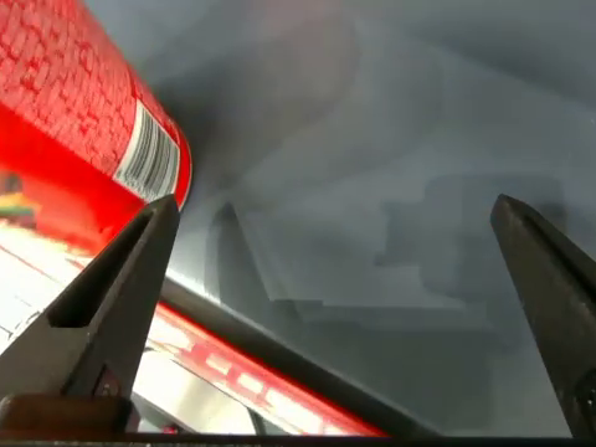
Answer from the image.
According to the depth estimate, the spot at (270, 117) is one hundred sixty-nine millimetres from the camera.
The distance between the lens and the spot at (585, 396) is eighty-one millimetres.
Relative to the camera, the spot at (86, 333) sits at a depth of seventy-seven millimetres.
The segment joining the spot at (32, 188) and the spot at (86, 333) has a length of forty-four millimetres.
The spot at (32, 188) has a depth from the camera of ninety-nine millimetres.
